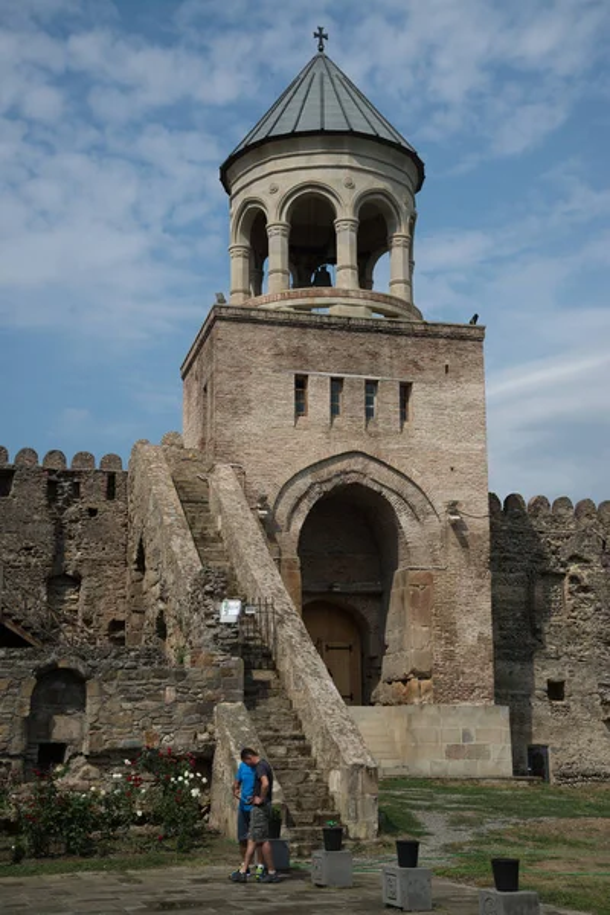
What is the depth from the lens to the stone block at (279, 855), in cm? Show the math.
Edge pixels: (278, 838), (283, 872)
Real size parallel to the image plane ≈ 34.4 cm
Size in the image = √((283 - 278)² + (872 - 838)²) = 34 px
Focal length ≈ 1210 px
Depth = focal length × real size / size in the image = 1210 × 34.4 / 34 = 1224.2 cm
